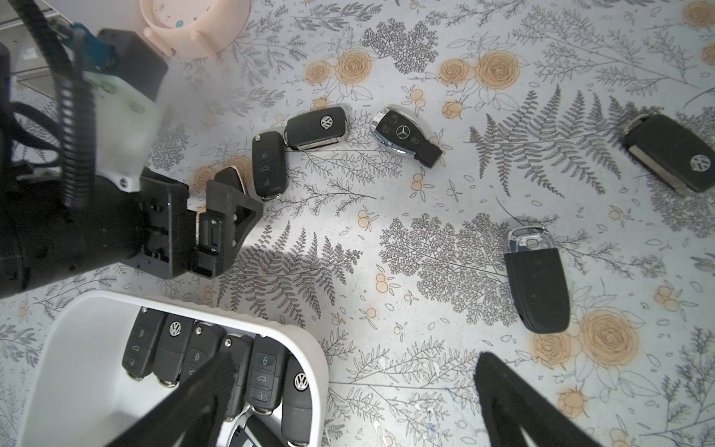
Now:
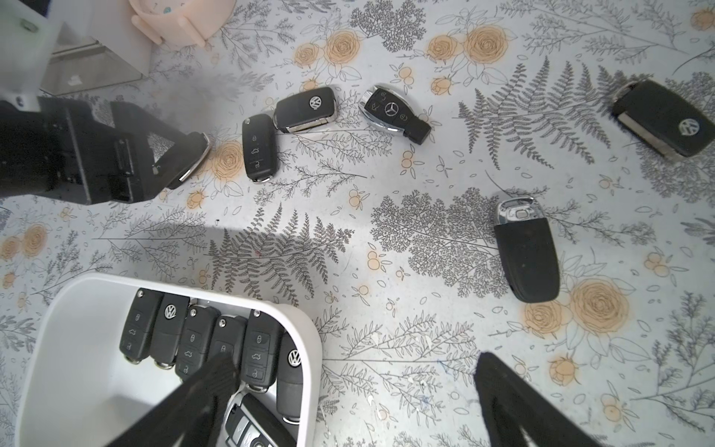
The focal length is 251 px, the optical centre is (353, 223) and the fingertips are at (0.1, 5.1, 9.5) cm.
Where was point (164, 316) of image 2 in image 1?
[168, 333]
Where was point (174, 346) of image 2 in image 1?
[178, 364]
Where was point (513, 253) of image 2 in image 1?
[523, 282]
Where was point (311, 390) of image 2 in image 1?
[319, 420]
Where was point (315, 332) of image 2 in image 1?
[322, 354]
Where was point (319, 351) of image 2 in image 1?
[325, 374]
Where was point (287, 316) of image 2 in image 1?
[293, 340]
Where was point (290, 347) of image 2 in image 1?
[297, 370]
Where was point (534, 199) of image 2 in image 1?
[545, 229]
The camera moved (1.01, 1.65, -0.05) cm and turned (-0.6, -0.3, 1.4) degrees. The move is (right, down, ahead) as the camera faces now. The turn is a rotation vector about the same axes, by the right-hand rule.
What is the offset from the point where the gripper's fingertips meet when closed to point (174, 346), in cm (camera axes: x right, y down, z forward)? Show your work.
Match in image 1: (178, 364)
Lens distortion: small
With the camera's turn undone = (178, 364) rotated by (0.6, 0.3, -1.4) degrees = (184, 364)
Disparity in y = 364 - 346 = 18 px
Pixels from centre = 364 - 223 = 141 px
Depth = (focal length * move down - pixels from centre * move ahead) / disparity = (251 * 1.65 - 141 * (-0.05)) / 18 = (414.15 - (-7.05)) / 18 = 421.2 / 18 = 23.4 cm
Right of the camera ≈ -16.8 cm
Down from the camera ≈ 10.7 cm
Offset = (right, down, depth) - fingertips = (-16.8, 10.7, 23.4) - (0.1, 5.1, 9.5) = (-16.9, 5.6, 13.9) cm
Between the fingers? no
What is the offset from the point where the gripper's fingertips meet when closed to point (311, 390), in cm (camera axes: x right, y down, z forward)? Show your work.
Match in image 1: (319, 420)
Lens distortion: small
With the camera's turn undone = (319, 420) rotated by (0.6, 0.3, -1.4) degrees = (325, 416)
Disparity in y = 416 - 390 = 26 px
Pixels from centre = 416 - 223 = 193 px
Depth = (focal length * move down - pixels from centre * move ahead) / disparity = (251 * 1.65 - 193 * (-0.05)) / 26 = (414.15 - (-9.65)) / 26 = 423.8 / 26 = 16.3 cm
Right of the camera ≈ -2.7 cm
Down from the camera ≈ 10.1 cm
Offset = (right, down, depth) - fingertips = (-2.7, 10.1, 16.3) - (0.1, 5.1, 9.5) = (-2.8, 5.0, 6.8) cm
Between the fingers? no
